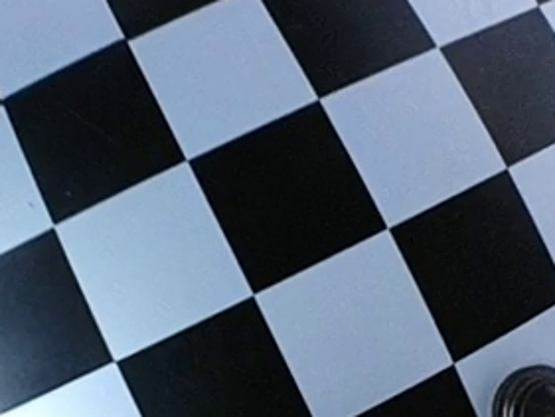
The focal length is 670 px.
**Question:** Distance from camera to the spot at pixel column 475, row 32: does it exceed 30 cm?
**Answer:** No

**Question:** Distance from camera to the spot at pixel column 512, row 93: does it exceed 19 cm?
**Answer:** No

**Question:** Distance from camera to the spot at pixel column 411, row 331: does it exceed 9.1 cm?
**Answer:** Yes

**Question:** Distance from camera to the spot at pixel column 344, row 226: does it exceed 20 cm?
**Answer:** No

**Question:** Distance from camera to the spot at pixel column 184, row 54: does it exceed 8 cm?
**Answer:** Yes

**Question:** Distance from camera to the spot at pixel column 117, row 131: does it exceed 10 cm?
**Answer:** Yes

